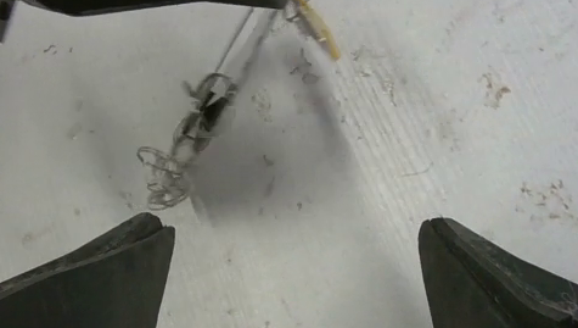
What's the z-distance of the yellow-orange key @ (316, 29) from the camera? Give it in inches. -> 12.4
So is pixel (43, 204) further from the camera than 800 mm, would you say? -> No
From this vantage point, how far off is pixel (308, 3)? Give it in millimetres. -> 325
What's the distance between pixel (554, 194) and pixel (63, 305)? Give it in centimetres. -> 26.2
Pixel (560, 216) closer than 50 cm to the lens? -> Yes
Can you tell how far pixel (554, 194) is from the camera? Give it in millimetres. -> 278
